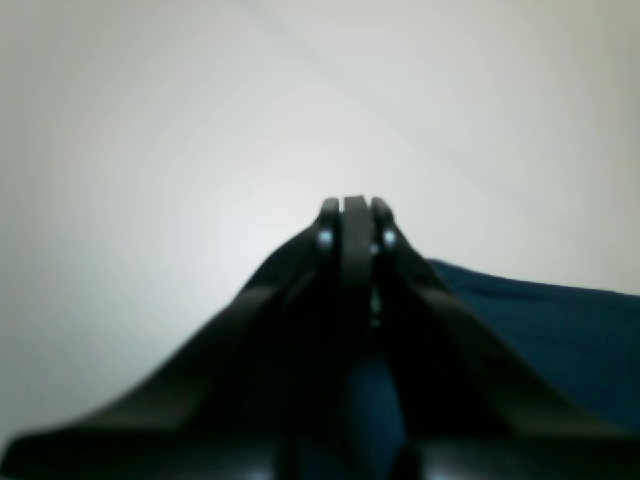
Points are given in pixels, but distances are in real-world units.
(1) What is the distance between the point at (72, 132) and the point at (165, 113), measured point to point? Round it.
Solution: 5 cm
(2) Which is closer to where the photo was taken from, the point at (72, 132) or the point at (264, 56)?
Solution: the point at (72, 132)
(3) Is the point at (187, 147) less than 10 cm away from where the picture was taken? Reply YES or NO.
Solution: NO
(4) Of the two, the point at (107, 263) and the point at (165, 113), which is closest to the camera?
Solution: the point at (107, 263)
